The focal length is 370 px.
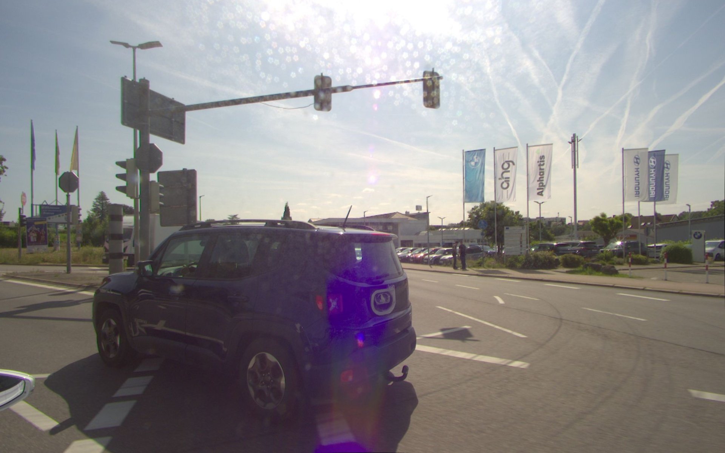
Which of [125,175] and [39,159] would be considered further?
[39,159]

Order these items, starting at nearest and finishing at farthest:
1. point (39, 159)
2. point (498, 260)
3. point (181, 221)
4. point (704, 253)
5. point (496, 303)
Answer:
1. point (496, 303)
2. point (181, 221)
3. point (498, 260)
4. point (704, 253)
5. point (39, 159)

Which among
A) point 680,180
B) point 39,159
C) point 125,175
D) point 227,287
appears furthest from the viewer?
point 39,159

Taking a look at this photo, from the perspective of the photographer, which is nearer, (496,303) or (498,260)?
(496,303)

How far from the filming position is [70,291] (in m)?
10.9

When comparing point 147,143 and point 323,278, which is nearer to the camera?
point 323,278

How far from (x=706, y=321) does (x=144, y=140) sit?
49.3 feet

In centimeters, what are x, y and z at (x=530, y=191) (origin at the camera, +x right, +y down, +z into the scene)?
(1135, -274, 2513)

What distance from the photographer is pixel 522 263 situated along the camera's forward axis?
23.5 meters

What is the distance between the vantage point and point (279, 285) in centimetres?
306

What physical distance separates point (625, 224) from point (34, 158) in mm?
48898

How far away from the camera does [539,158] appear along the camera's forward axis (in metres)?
25.0

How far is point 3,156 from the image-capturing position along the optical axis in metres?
46.4

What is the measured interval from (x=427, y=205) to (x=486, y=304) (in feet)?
70.3

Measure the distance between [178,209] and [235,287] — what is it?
1818 centimetres

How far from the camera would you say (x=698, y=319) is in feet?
25.6

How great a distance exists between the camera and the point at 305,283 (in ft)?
9.76

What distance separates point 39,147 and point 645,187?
1966 inches

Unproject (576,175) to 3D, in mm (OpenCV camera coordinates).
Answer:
(20594, -5360, 35704)

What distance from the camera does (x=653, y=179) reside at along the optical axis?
2689 centimetres

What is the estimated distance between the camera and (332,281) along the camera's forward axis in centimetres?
285

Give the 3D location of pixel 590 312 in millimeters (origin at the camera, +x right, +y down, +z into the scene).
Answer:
(5158, 1733, 8413)

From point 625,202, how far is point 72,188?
33.6m
